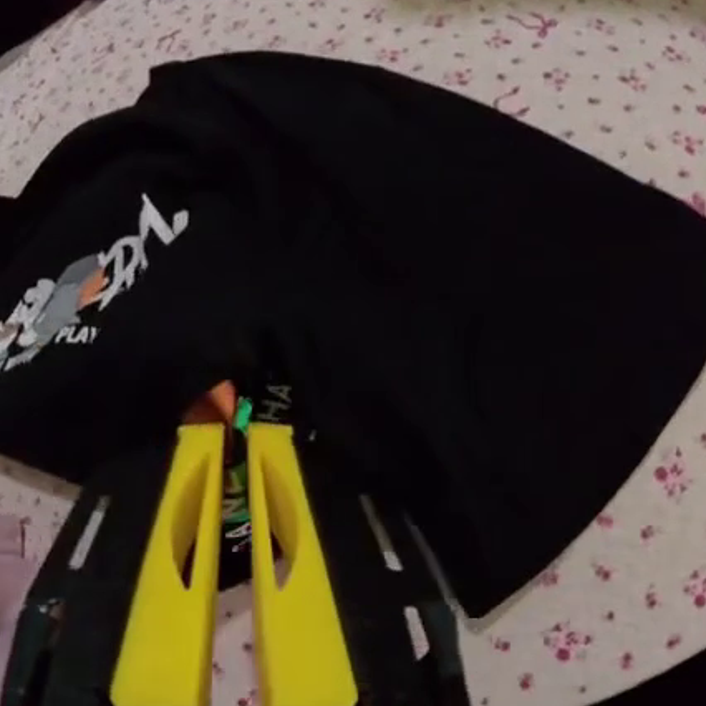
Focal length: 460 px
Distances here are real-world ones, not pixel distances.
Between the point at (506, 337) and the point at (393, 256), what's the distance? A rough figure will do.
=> 7 cm.
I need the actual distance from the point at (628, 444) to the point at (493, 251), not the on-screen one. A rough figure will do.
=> 11 cm.
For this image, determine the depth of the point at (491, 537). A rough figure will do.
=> 19 cm.
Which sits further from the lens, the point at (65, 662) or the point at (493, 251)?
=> The point at (493, 251).
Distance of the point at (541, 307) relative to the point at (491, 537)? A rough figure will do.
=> 11 cm.
